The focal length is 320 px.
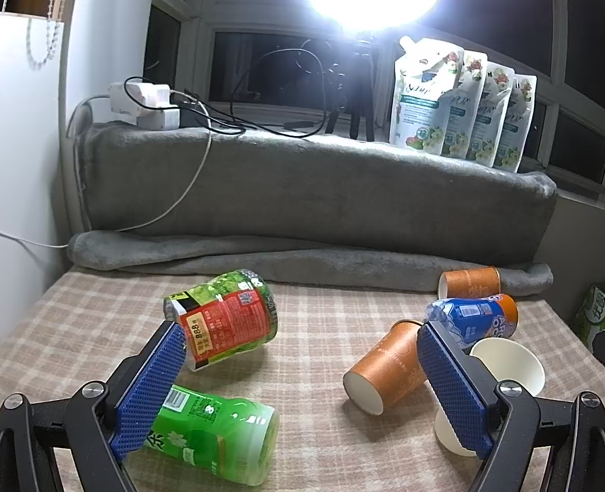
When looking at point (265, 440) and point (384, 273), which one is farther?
point (384, 273)

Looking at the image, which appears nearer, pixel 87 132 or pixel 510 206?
pixel 87 132

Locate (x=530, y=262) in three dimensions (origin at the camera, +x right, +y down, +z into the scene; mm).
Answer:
(461, 36, 518)

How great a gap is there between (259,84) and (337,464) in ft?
4.012

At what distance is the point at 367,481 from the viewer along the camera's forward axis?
0.202 meters

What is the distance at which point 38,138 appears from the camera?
335mm

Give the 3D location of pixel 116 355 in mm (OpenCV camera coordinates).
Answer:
(-200, 119, 284)

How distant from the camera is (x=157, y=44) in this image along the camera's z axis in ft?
2.553

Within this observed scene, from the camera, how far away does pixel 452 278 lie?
41.8 cm

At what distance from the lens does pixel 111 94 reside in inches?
16.72

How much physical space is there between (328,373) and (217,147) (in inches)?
12.73

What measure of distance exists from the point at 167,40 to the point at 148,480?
1.145 meters

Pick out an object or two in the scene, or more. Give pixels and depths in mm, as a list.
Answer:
- tipped orange cup (385, 376): 253 mm

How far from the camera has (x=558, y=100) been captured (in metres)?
1.031

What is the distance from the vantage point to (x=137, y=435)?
67 millimetres

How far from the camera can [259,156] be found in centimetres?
42.4

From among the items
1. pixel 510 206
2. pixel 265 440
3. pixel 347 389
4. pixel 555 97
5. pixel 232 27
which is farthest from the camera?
pixel 555 97

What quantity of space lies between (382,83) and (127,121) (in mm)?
937
